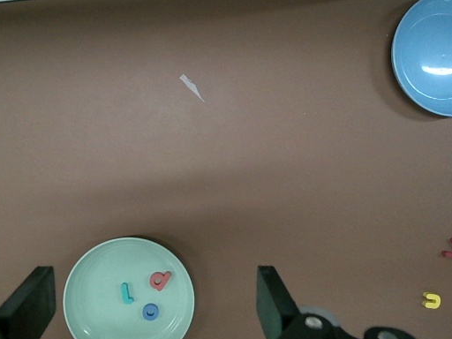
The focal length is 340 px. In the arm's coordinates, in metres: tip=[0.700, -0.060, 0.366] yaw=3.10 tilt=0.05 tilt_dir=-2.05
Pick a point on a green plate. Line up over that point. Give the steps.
Green plate: at (116, 312)
Where the gripper would land: (167, 174)
Offset right in the picture ≈ -0.084 m
Offset up in the picture ≈ -0.215 m
Picture right, in the arm's axes = (cos(yaw), sin(yaw)) = (cos(3.10), sin(3.10)) = (-0.999, 0.042)
Picture up, in the arm's axes = (-sin(yaw), cos(yaw)) = (-0.042, -0.999)
Move = offset right × picture right + offset up × picture up = -0.084 × (-0.999, 0.042) + (-0.215) × (-0.042, -0.999) = (0.093, 0.211) m
Goal = tip + move = (0.700, -0.060) + (0.093, 0.211) = (0.793, 0.151) m
Distance to move = √(0.093² + 0.211²) = 0.231 m
Lined up before the move (within 0.02 m)? 0.231 ≥ 0.02, so no
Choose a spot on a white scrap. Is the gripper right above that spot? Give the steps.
White scrap: at (184, 79)
Where the gripper would land: (167, 174)
Offset right in the picture ≈ 0.031 m
Offset up in the picture ≈ 0.149 m
Picture right, in the arm's axes = (cos(yaw), sin(yaw)) = (cos(3.10), sin(3.10)) = (-0.999, 0.042)
Picture up, in the arm's axes = (-sin(yaw), cos(yaw)) = (-0.042, -0.999)
Move = offset right × picture right + offset up × picture up = 0.031 × (-0.999, 0.042) + 0.149 × (-0.042, -0.999) = (-0.037, -0.148) m
Goal = tip + move = (0.700, -0.060) + (-0.037, -0.148) = (0.663, -0.208) m
Distance to move = √((-0.037)² + (-0.148)²) = 0.153 m
Lined up (within 0.02 m)? 0.153 ≥ 0.02, so no
